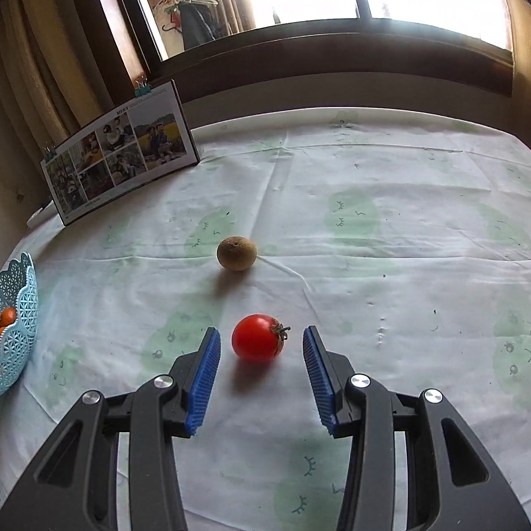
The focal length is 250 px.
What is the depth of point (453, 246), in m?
0.15
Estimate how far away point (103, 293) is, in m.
0.21
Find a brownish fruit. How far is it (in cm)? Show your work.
Location: (235, 253)
Endpoints: (216, 253), (256, 253)
Size in pixels = 256 - 216 = 40 px
Physical size ≈ 2.8 cm
Depth = focal length · physical size / size in pixels = 250 · 2.8 / 40 = 17.5 cm
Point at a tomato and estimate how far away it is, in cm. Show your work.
Location: (258, 336)
Endpoints: (234, 327), (281, 349)
Size in pixels = √((281 - 234)² + (349 - 327)²) = 52 px
Physical size ≈ 2.7 cm
Depth = focal length · physical size / size in pixels = 250 · 2.7 / 52 = 13.0 cm
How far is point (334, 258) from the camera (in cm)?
17.0
